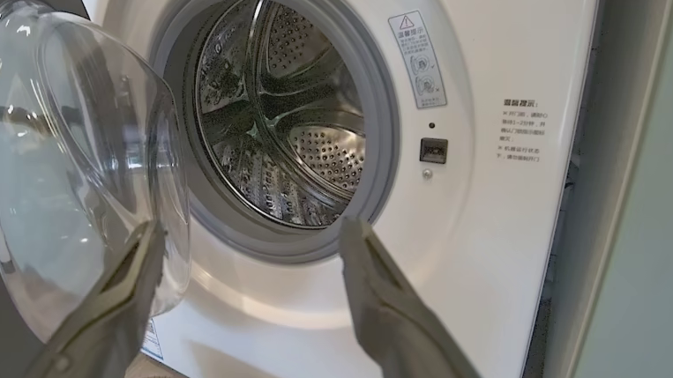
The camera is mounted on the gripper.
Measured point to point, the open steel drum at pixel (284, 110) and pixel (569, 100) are 517 mm apart.
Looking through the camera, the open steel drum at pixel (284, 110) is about 774 mm away.
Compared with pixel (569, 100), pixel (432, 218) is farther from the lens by 99 mm.
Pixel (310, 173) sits 801 mm from the camera.
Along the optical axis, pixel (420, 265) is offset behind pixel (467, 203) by 60 mm.
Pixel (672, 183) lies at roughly 335 mm from the camera.
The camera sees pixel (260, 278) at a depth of 568 mm.
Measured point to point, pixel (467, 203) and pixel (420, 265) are 91 mm apart.
